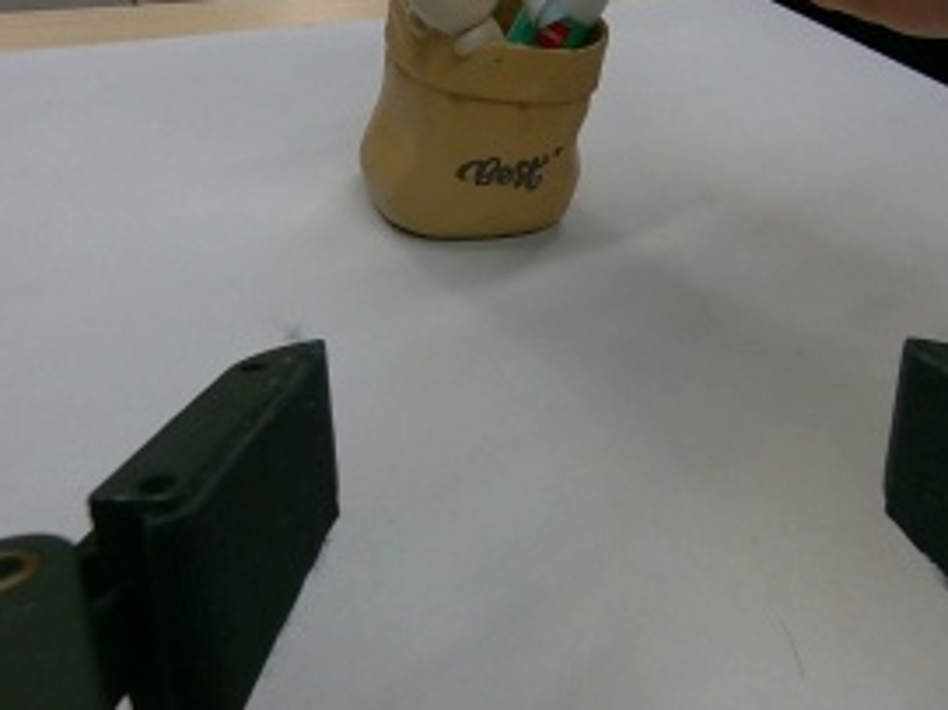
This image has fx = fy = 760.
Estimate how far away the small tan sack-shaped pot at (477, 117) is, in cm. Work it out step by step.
True size ≈ 7.2 cm
Edges: (377, 102), (576, 143)
Size in pixels = √((576 − 377)² + (143 − 102)²) = 203 px
Distance = focal length × true size / size in pixels = 760 × 7.2 / 203 = 27.0 cm
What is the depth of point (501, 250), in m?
0.288
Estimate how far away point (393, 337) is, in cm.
24.0
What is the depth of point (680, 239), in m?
0.319
